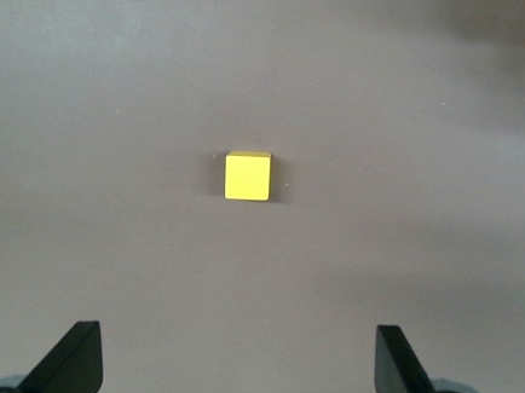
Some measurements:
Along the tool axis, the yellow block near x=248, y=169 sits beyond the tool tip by 15.5 in.
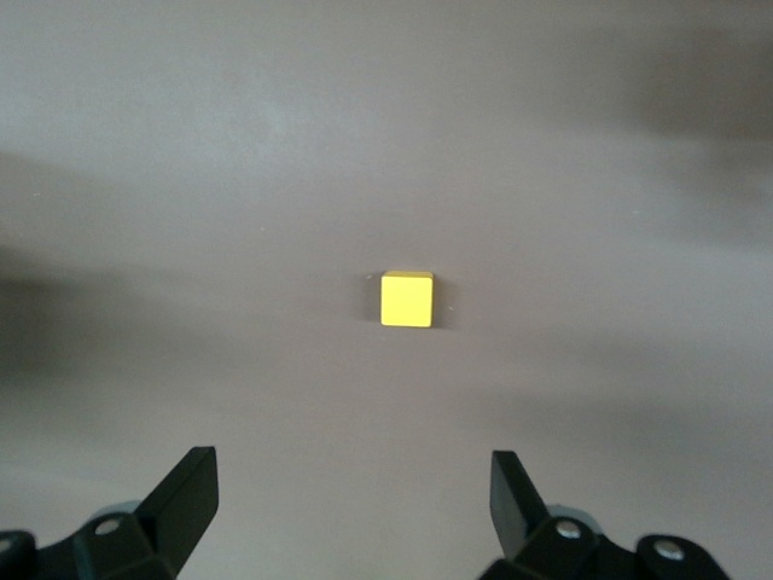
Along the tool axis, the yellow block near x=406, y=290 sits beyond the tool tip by 12.8 in.
